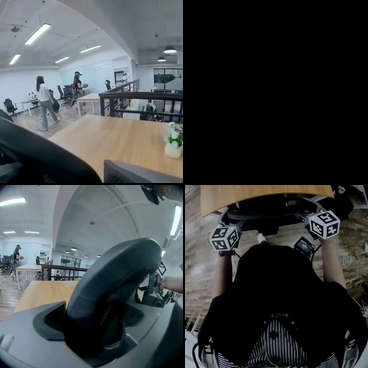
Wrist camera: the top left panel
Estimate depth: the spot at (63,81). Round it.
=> 21 feet, roughly.
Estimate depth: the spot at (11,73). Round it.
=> 15 feet, roughly.
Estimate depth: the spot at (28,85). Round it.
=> 18 feet, roughly.
